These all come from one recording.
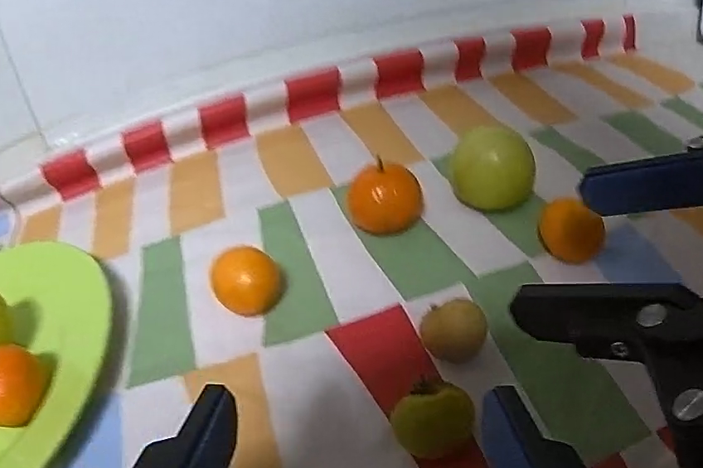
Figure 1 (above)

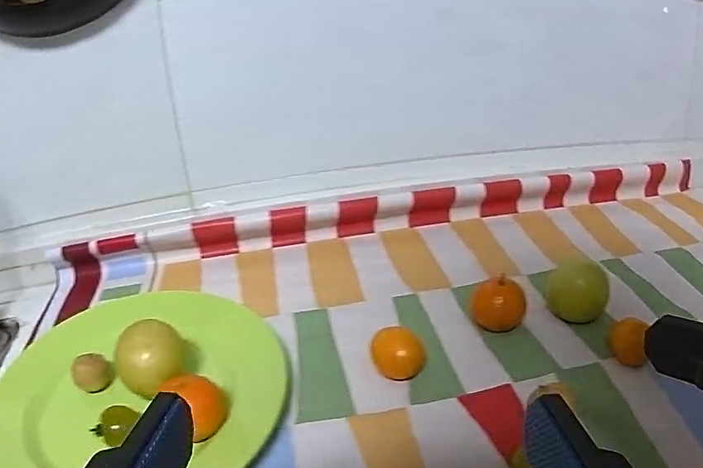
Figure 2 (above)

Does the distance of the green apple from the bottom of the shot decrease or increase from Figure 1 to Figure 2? decrease
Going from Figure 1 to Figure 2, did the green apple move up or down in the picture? down
